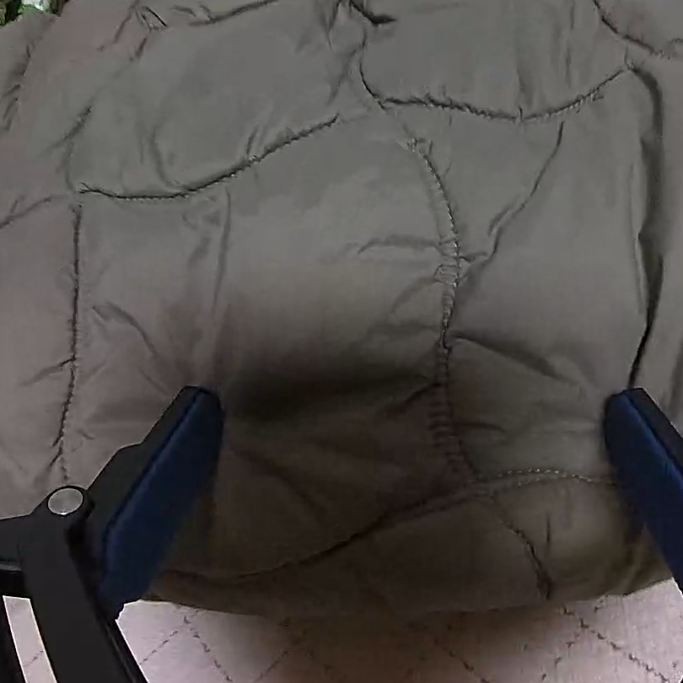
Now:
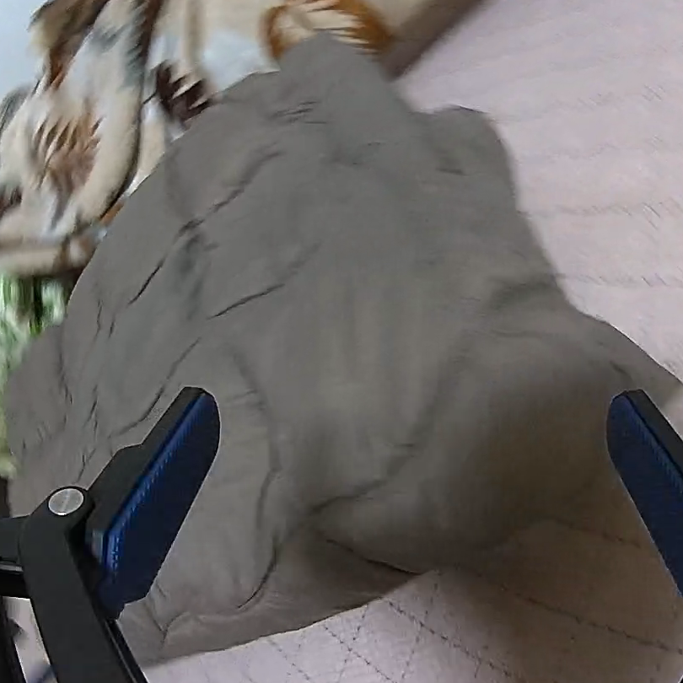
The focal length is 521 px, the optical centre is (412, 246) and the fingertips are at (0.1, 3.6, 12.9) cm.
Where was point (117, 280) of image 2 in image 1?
out of view
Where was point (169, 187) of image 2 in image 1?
out of view
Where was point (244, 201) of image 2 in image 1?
out of view
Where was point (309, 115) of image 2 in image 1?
out of view
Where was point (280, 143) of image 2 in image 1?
out of view
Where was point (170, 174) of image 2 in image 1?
out of view
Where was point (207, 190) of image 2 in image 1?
out of view
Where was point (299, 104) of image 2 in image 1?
out of view
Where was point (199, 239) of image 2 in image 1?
[354, 1]
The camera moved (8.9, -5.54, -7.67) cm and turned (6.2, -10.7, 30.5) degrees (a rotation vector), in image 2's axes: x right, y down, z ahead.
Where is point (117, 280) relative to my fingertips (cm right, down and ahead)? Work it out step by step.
Match in image 1: out of view, so can't triangulate
Depth ~ 29.3 cm
Right of the camera ~ -18.8 cm
Down from the camera ~ 2.2 cm
Offset = (right, down, depth) - fingertips = (-18.8, 2.2, 29.3) - (0.1, 3.6, 12.9) = (-18.9, -1.4, 16.4) cm
Would the fingertips close on that exact spot? no
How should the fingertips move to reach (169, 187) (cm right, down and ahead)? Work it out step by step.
Match in image 1: out of view, so can't triangulate
Depth ~ 30.0 cm
Right of the camera ~ -15.2 cm
Down from the camera ~ -3.7 cm
Offset = (right, down, depth) - fingertips = (-15.2, -3.7, 30.0) - (0.1, 3.6, 12.9) = (-15.3, -7.3, 17.1) cm
Would the fingertips close on that exact spot? no
